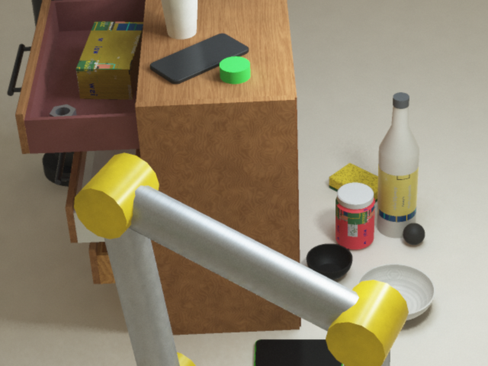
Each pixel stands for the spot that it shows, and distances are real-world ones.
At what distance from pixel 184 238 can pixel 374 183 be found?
905 mm

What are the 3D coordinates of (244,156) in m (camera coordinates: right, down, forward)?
(0.001, -0.042, 1.984)

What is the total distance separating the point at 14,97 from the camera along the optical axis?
288.6cm

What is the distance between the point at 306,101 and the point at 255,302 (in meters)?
0.773

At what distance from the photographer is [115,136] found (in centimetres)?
198.3

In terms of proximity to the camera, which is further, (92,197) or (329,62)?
(329,62)

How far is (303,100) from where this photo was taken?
282.3 cm

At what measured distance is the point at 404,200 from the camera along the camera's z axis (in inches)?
92.62

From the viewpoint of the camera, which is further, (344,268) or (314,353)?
(344,268)

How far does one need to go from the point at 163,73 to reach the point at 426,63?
3.623 feet

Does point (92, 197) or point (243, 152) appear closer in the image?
point (92, 197)

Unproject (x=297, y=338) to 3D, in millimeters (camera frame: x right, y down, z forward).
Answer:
(95, 275, 2190)

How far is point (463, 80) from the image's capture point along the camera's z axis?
112.74 inches

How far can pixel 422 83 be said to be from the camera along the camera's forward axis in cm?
286.0

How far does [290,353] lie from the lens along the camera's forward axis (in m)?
2.148

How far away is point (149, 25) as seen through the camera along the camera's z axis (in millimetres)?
2135

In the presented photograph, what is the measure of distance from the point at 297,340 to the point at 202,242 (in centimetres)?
56.2

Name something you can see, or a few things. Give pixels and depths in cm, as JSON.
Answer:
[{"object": "box", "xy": [110, 61], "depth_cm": 210.1}, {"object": "phone", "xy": [197, 58], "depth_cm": 202.2}]
